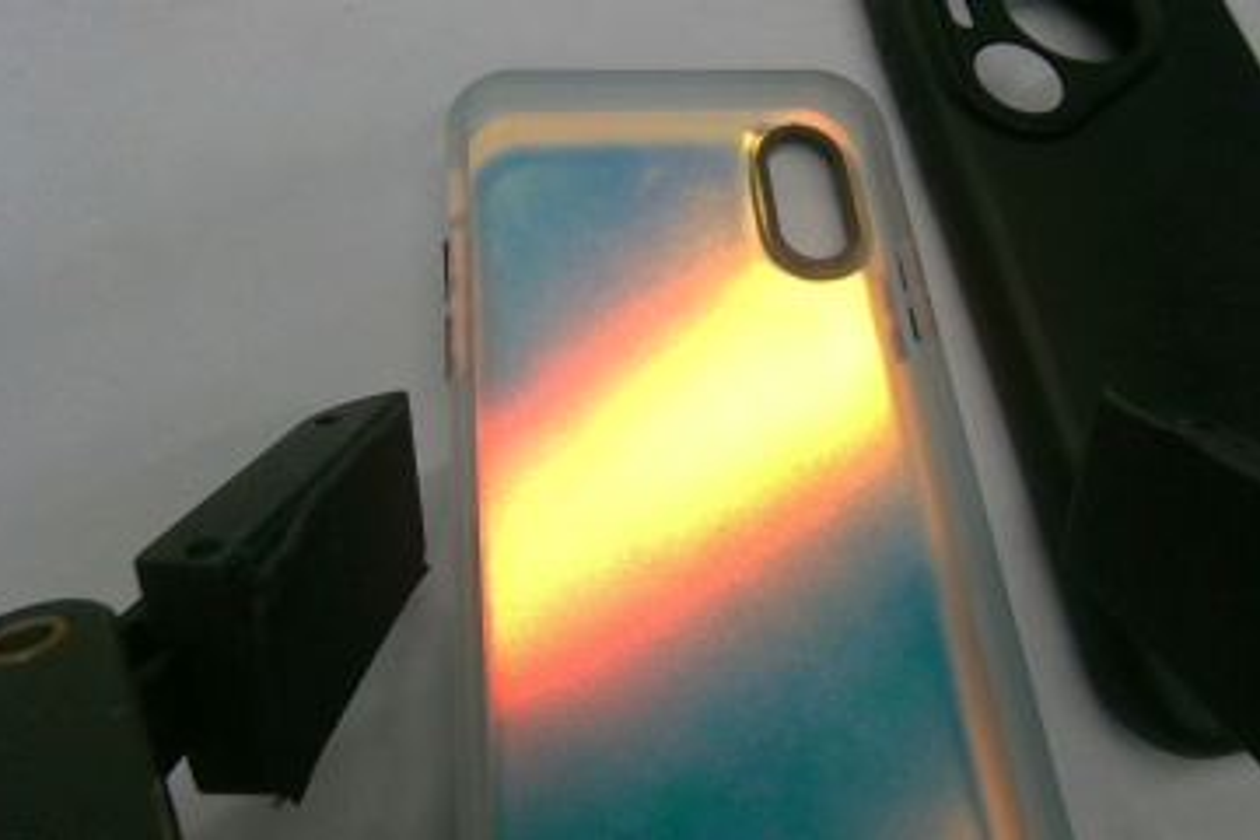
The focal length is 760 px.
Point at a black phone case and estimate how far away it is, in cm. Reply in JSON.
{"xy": [1188, 316], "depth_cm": 12.6}
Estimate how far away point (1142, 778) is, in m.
0.106
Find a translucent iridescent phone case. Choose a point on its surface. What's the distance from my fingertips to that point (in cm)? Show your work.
Where the fingertips would meet: pixel (732, 433), depth ~ 11.2 cm
Translucent iridescent phone case: pixel (743, 673), depth ~ 10.4 cm
Ahead = object depth - fingertip depth = 10.4 - 11.2 = -0.8 cm
Right of the fingertips ~ 0.1 cm
Down from the fingertips ~ 3.3 cm
Total distance = sqrt(ahead**2 + right**2 + down**2) = sqrt((-0.8)**2 + 0.1**2 + 3.3**2) = 3.4 cm
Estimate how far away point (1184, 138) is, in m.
0.141
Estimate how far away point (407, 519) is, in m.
0.085
